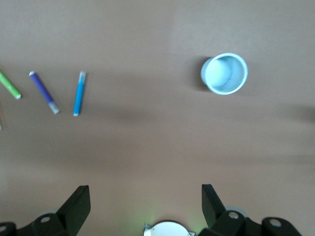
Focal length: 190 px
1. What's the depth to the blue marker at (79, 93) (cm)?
Approximately 54.7 centimeters.
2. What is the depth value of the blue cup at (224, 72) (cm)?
I'd say 50.4 centimeters.
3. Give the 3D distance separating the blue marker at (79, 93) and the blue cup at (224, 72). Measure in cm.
About 40.9 centimeters apart.
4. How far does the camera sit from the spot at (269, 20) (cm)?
46.0 centimeters.
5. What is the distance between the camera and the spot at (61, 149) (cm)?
I'd estimate 62.2 centimeters.
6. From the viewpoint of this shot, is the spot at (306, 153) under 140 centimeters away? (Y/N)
Y
